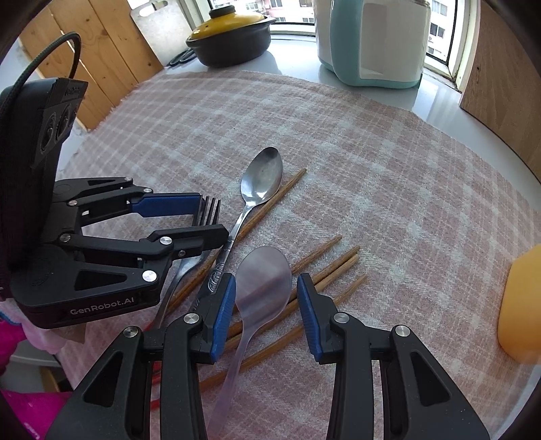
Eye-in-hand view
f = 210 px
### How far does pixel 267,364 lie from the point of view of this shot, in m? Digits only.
0.115

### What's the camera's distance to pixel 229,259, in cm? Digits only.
15.0

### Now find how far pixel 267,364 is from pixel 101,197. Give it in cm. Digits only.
15.9

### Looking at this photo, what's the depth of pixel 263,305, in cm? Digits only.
12.4

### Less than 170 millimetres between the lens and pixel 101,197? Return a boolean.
True

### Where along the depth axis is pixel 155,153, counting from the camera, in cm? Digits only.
22.2

